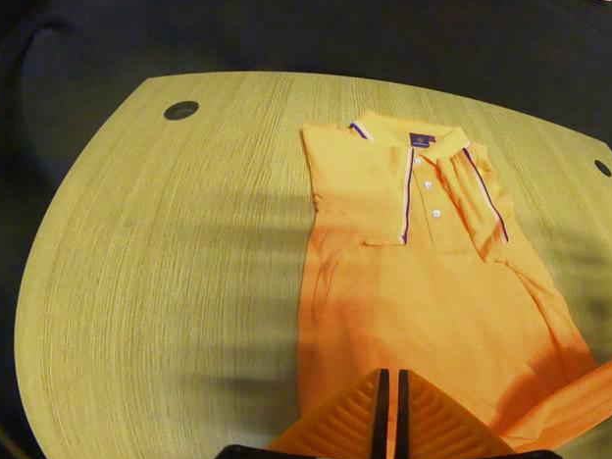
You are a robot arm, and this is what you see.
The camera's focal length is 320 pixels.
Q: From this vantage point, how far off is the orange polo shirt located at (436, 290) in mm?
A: 278 mm
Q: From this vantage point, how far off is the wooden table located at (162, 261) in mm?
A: 289 mm
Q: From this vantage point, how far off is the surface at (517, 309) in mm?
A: 263 mm
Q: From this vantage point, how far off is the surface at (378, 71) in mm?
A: 496 mm
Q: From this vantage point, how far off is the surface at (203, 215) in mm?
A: 322 mm
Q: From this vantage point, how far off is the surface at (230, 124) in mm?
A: 417 mm
